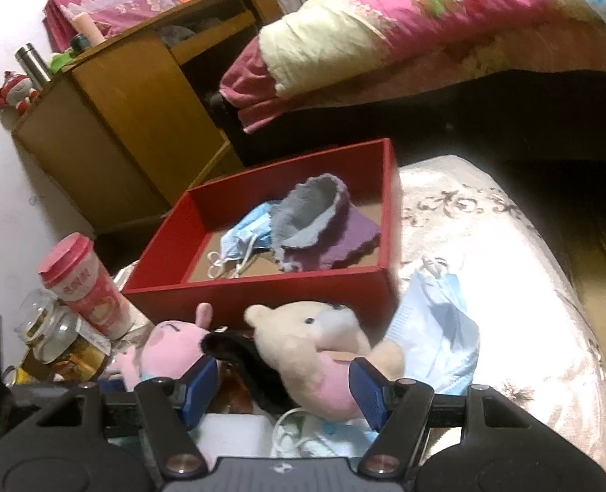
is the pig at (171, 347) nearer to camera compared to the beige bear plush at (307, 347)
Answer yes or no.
No.
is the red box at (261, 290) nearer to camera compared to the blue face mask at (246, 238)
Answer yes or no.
Yes.
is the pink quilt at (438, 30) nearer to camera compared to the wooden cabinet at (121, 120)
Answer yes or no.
Yes.
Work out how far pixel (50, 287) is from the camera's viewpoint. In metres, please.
Approximately 0.302 metres.
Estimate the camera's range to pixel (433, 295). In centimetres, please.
25.6 centimetres.
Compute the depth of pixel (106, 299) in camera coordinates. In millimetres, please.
Pixel (106, 299) sits about 354 millimetres away.
